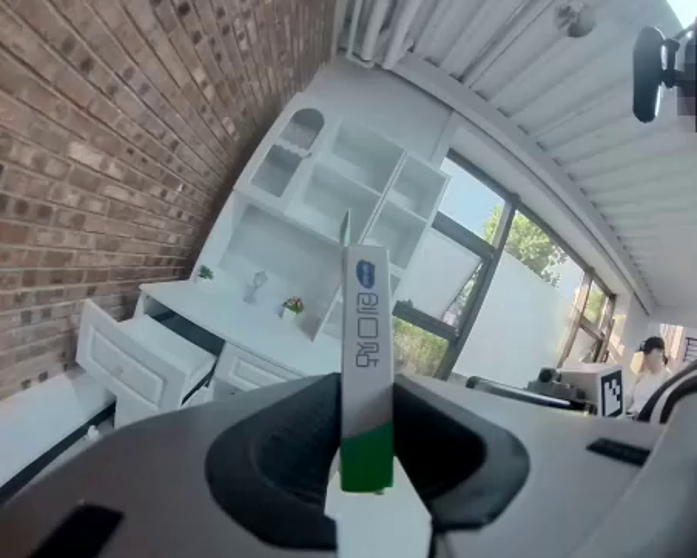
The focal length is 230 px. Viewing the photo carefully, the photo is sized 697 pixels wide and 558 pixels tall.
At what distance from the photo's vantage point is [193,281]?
1.06 metres

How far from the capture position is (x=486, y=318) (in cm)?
200.3

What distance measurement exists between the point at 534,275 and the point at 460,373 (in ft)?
4.39

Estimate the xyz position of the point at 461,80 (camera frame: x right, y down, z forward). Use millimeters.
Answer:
(919, -1623, 1403)

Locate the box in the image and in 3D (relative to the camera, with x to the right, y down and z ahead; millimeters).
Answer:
(366,364), at (7, 37, 96)

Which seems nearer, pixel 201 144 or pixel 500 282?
pixel 201 144

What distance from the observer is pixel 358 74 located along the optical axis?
143.3 cm

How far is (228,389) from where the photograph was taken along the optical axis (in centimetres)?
77.3

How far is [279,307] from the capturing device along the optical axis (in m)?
1.35

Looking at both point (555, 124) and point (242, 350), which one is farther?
point (555, 124)

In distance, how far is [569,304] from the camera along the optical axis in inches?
87.48

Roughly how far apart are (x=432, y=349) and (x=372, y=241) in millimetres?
1200

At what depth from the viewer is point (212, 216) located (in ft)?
4.02

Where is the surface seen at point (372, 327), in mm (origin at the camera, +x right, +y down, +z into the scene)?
(10, 21, 100)

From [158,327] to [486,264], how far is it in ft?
7.77

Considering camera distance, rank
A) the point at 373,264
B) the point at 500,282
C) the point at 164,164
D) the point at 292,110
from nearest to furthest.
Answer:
the point at 373,264 → the point at 164,164 → the point at 292,110 → the point at 500,282

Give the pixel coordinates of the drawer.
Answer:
(144, 355)

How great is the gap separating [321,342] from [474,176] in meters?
2.01

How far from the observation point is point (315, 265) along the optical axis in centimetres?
144.9
